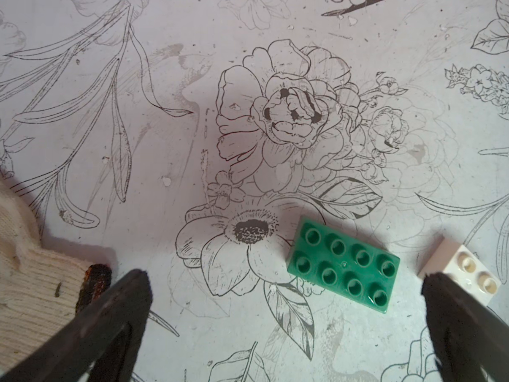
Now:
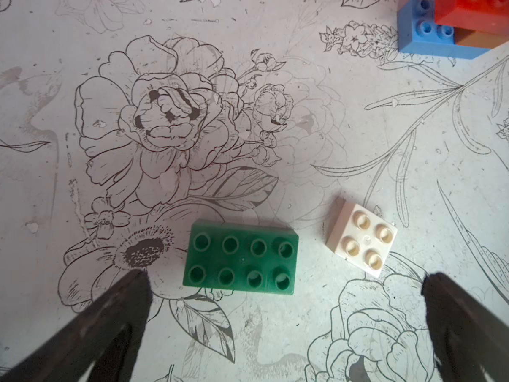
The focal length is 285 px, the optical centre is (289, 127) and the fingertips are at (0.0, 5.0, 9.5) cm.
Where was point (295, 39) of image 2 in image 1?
[420, 70]
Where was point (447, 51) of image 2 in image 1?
out of view
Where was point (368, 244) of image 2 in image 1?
[468, 289]
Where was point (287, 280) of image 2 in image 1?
[383, 298]
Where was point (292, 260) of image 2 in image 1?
[391, 280]
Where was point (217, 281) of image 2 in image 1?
[320, 277]
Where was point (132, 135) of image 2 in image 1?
[260, 124]
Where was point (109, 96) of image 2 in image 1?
[248, 85]
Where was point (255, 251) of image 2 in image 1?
[359, 260]
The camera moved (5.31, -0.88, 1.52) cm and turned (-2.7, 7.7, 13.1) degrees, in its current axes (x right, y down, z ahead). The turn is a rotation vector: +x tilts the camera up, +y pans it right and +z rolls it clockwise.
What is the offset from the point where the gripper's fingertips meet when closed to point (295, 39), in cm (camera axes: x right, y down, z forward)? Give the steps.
Match in image 1: (420, 70)
Lens distortion: small
Without the rotation = (420, 70) rotated by (2.7, -7.7, -13.1) degrees = (361, 36)
Shift in x = 361 - 295 = 66 px
Pixels from centre = 361 - 289 = 72 px
Depth = (focal length × move right - pixels from centre × move ahead) / shift = (285 × 5.31 - 72 × 1.52) / 66 = (1513.35 - 109.44) / 66 = 1403.91 / 66 = 21.3 cm
Right of the camera ≈ 0.4 cm
Down from the camera ≈ -6.1 cm
From the fingertips = (right, down, depth) - fingertips = (0.4, -6.1, 21.3) - (0.0, 5.0, 9.5) = (0.4, -11.1, 11.8) cm
Would closing now pinch that exact spot? no
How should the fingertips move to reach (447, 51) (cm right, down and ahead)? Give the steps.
Match in image 1: out of view, so can't triangulate
Depth ≈ 21.2 cm
Right of the camera ≈ 11.8 cm
Down from the camera ≈ -5.3 cm
From the fingertips = (right, down, depth) - fingertips = (11.8, -5.3, 21.2) - (0.0, 5.0, 9.5) = (11.8, -10.3, 11.7) cm
Would closing now pinch that exact spot? no
